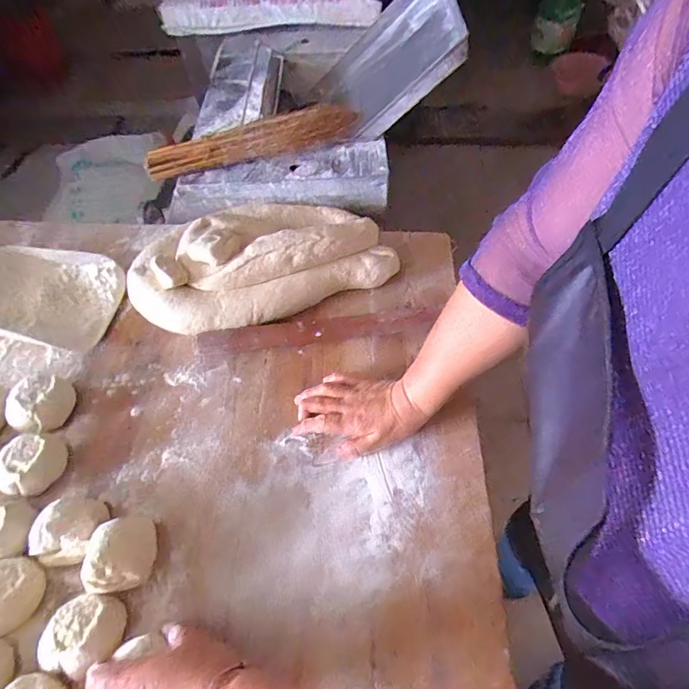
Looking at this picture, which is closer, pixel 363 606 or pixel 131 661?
pixel 131 661

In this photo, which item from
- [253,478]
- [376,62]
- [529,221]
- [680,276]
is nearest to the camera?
[680,276]

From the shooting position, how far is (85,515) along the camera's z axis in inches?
18.13

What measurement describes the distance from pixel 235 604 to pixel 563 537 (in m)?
0.351

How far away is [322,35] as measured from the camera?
0.968 meters

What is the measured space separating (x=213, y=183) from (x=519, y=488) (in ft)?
3.617

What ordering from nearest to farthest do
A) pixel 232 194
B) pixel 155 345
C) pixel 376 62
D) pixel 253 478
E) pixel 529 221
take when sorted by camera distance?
pixel 529 221 → pixel 253 478 → pixel 155 345 → pixel 232 194 → pixel 376 62

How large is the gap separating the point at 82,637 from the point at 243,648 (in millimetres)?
144

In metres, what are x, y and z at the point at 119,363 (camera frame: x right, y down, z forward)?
(-0.307, 0.026, 0.594)

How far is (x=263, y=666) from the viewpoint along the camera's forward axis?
409 millimetres

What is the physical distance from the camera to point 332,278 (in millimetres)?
647

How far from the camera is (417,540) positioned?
1.571 ft

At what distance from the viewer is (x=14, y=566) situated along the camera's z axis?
427 millimetres

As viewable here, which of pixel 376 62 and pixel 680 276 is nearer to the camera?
pixel 680 276

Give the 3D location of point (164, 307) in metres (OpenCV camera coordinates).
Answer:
(-0.246, -0.050, 0.593)

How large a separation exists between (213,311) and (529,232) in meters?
0.410

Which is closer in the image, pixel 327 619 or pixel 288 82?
pixel 327 619

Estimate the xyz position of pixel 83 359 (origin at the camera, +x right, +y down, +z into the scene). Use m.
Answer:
(-0.358, 0.020, 0.597)

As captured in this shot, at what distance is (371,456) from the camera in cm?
53.0

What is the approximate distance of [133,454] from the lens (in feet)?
1.728

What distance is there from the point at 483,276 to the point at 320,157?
426 mm

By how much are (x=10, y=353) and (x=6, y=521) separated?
25.9 centimetres

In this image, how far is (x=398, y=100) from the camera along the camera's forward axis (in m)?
0.697
